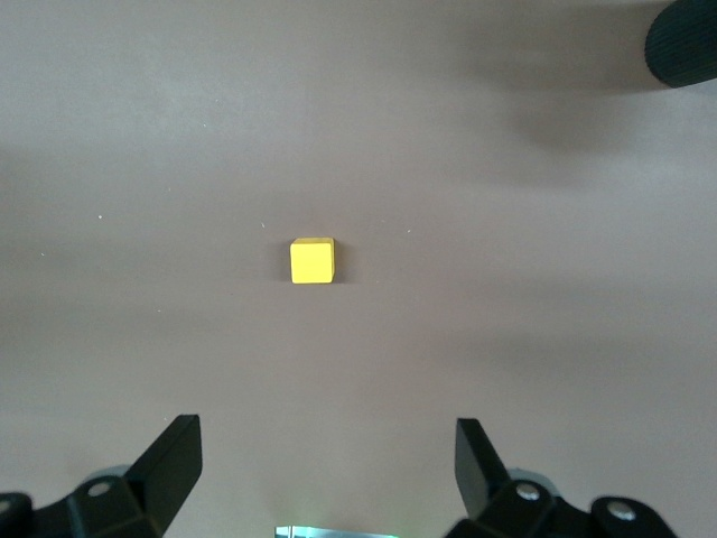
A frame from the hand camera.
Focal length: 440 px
### Horizontal and vertical move so the jaws point at the block @ 312,252?
Left: 4.5 cm, then up: 3.9 cm.

### How far should the end effector advance along its axis to be level with the block @ 312,252?
Approximately 37.1 cm.

